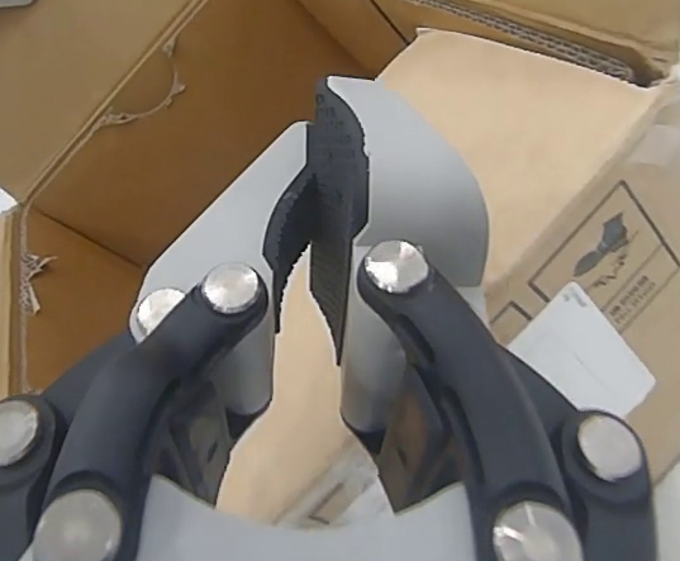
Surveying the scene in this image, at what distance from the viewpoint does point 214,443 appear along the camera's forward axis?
0.089m

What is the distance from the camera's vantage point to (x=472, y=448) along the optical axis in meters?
0.071

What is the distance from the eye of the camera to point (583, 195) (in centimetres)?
13.8

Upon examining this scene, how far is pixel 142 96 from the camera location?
354mm

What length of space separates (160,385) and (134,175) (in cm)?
33.4

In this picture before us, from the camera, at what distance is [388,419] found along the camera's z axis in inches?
3.79

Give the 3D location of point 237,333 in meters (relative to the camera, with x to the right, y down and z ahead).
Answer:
(-0.014, 0.007, 0.083)

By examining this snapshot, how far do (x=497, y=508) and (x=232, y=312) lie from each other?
3.9cm

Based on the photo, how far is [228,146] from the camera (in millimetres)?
394

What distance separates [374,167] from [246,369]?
3.5cm

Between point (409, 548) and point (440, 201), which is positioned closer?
point (409, 548)

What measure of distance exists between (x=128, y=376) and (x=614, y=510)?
0.183ft

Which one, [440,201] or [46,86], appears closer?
[440,201]

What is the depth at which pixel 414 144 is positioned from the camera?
9.7cm

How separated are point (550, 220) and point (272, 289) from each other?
7.5 centimetres

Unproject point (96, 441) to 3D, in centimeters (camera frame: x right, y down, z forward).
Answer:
(-2.6, 1.7, 6.8)

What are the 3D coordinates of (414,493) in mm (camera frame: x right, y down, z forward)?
(10, 28, 88)

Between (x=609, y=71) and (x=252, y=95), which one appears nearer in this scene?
(x=609, y=71)

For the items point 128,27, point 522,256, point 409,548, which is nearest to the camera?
point 409,548

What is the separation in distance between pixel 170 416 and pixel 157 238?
1.170ft

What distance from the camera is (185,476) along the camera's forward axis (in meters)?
0.081

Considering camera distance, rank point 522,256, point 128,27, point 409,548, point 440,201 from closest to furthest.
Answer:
point 409,548 → point 440,201 → point 522,256 → point 128,27

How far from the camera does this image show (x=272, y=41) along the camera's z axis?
0.362 m
